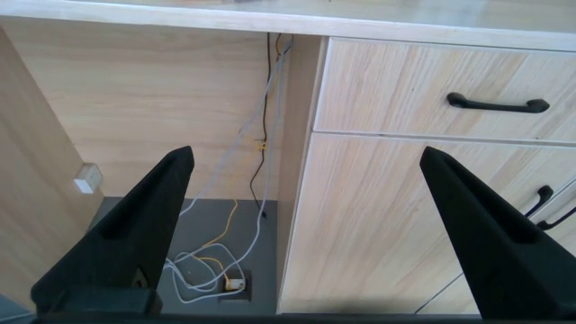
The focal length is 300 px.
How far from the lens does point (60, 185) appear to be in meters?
1.009

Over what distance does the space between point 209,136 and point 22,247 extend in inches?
24.32

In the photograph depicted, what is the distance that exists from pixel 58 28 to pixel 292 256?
0.837 m

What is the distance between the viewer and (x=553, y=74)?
349 mm

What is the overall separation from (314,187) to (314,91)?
0.577ft

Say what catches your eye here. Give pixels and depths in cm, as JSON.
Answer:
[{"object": "cabinet drawer", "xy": [432, 81], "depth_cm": 35.2}]

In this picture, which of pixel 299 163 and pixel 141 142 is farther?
pixel 141 142

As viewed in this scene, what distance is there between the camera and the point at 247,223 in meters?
1.246

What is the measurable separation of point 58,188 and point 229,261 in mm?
617

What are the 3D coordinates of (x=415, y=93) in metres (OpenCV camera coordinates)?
(0.147, -0.094, 0.362)

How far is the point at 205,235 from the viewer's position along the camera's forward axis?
120.8 cm

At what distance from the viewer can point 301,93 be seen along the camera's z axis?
1.552 feet

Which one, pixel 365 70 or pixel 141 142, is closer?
pixel 365 70

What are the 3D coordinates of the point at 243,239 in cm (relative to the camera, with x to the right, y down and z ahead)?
(-18.5, 26.4, 120.3)

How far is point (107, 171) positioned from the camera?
118.5cm

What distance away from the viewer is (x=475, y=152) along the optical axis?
1.441ft

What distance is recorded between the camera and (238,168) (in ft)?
3.859

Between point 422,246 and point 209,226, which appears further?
point 209,226
